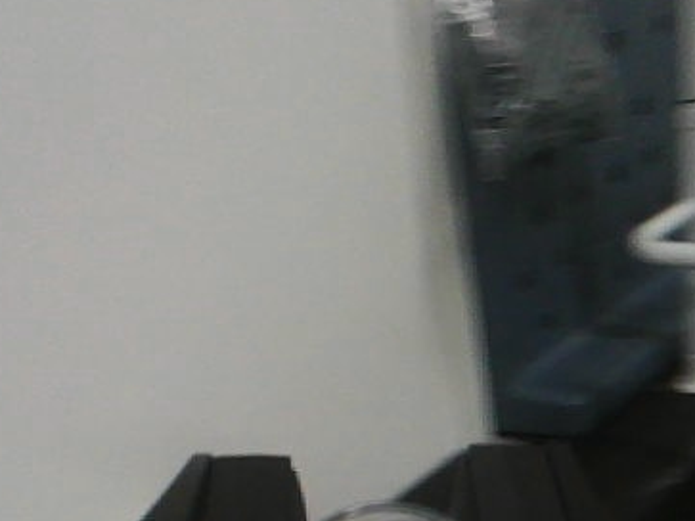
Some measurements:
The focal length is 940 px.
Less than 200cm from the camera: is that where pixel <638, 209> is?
yes
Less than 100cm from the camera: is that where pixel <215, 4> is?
yes
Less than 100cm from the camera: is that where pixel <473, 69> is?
yes
